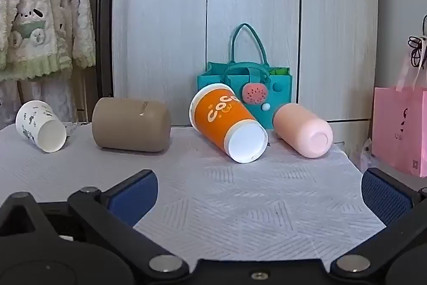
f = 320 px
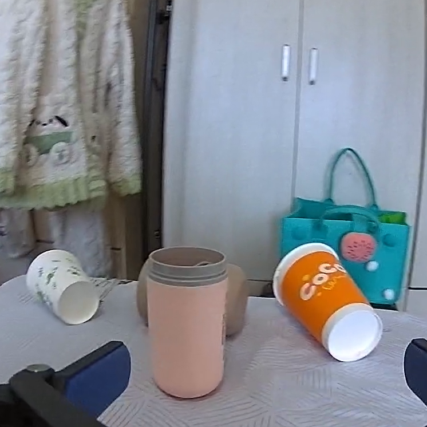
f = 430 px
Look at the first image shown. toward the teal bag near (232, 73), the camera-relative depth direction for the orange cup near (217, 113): farther
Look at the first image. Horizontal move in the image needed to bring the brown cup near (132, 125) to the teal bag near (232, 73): right.
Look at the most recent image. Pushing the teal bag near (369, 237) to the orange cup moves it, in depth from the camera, closer
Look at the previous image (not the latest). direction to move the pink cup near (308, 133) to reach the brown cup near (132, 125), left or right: left
